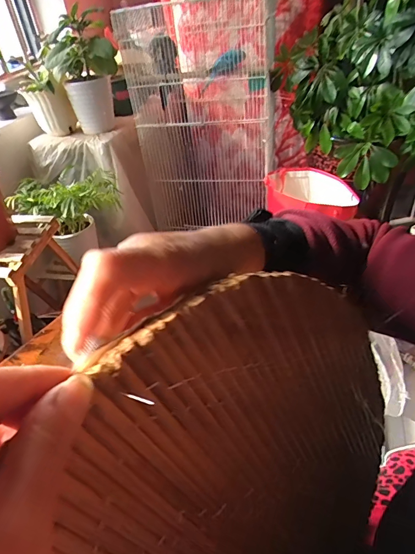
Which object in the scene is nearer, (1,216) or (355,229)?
(355,229)

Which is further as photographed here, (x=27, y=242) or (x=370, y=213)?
(x=370, y=213)

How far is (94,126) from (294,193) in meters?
0.759

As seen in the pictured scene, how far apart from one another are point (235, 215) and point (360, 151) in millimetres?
569

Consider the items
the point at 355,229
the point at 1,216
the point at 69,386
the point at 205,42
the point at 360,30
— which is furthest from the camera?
the point at 205,42

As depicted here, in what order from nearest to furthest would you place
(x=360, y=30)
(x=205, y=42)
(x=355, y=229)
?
1. (x=355, y=229)
2. (x=360, y=30)
3. (x=205, y=42)

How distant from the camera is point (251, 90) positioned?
4.228 feet

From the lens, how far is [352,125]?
1.145 meters

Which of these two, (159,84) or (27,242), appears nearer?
(27,242)

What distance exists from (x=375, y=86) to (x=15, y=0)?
1.331m

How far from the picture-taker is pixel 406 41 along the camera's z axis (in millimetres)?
920

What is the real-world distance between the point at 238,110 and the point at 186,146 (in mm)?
392

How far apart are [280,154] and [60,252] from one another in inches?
40.26

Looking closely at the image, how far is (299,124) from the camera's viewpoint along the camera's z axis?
1.242 m

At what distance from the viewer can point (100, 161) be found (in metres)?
1.255

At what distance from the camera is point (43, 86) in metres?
1.217

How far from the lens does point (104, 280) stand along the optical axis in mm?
168

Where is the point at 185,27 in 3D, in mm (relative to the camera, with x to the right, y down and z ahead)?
(-84, -942, 1405)

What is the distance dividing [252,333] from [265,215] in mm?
125

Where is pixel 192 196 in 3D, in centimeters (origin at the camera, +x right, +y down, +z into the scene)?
(-5.7, -30.2, 140.3)

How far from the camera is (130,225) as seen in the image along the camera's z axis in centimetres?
142.9

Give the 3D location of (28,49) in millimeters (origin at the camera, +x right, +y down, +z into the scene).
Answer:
(-719, -914, 1499)

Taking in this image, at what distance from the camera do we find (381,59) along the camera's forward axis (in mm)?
1039
